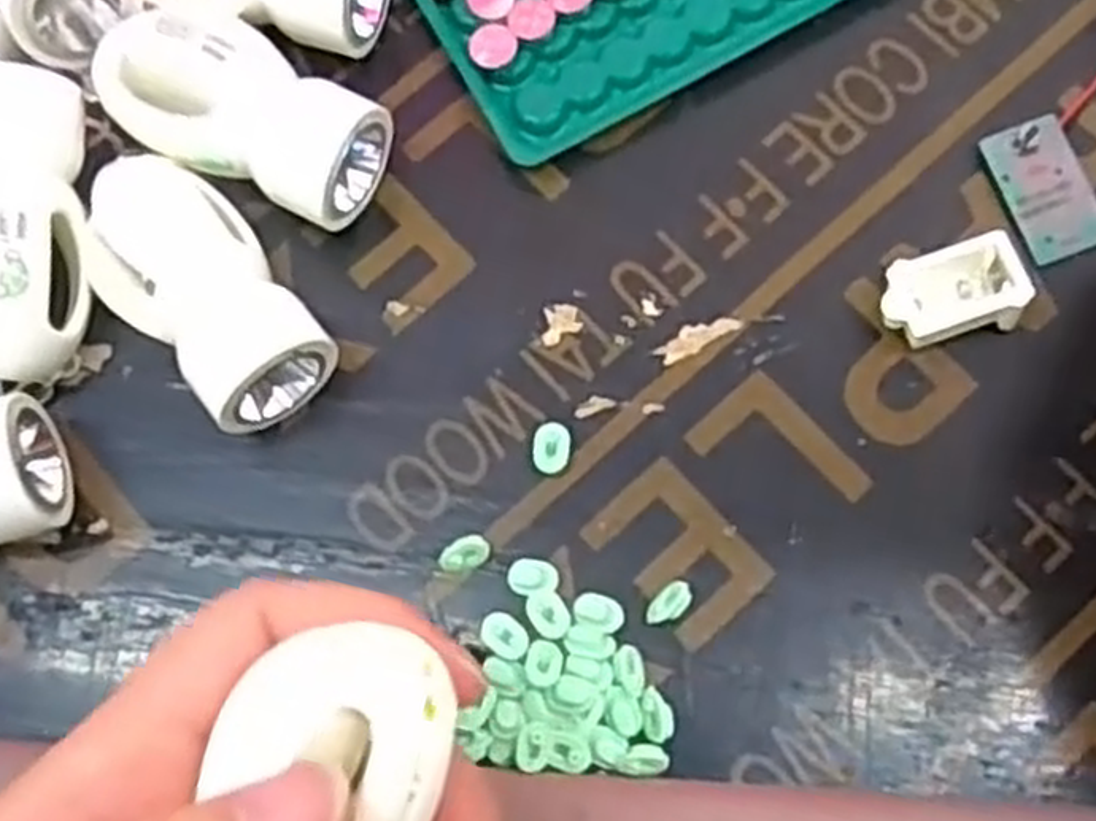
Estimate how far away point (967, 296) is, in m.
0.256
